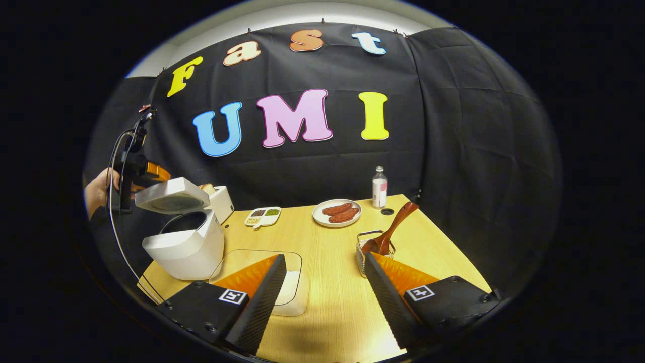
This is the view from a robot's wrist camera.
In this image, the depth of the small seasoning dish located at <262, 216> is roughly 71 centimetres.
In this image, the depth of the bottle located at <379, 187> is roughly 65 centimetres.
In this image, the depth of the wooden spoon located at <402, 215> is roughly 32 centimetres.
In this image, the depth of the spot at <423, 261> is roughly 35 centimetres.
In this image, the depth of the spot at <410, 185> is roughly 97 centimetres.
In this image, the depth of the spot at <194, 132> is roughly 66 centimetres.
